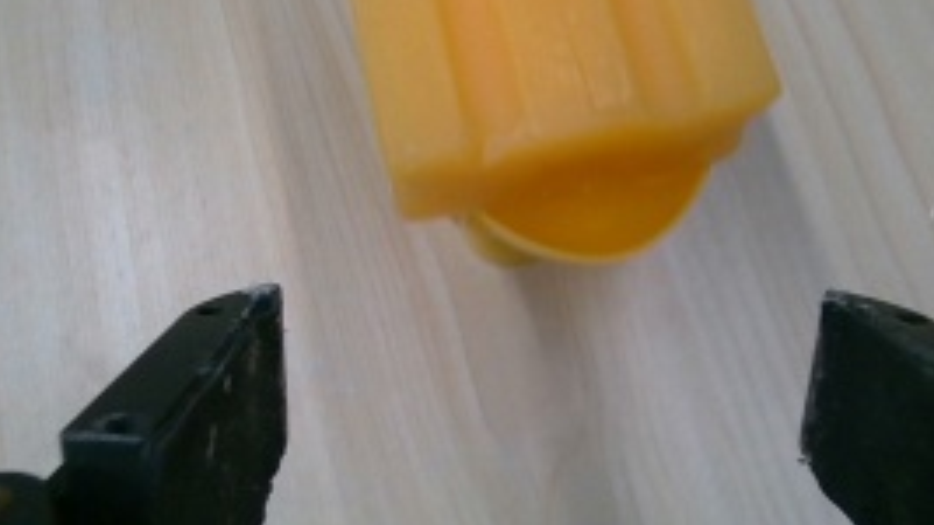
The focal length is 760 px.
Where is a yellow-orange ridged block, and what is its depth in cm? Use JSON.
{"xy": [571, 75], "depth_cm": 13.4}
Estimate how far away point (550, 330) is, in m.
0.21
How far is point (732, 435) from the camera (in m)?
0.20
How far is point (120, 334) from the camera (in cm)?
20.9
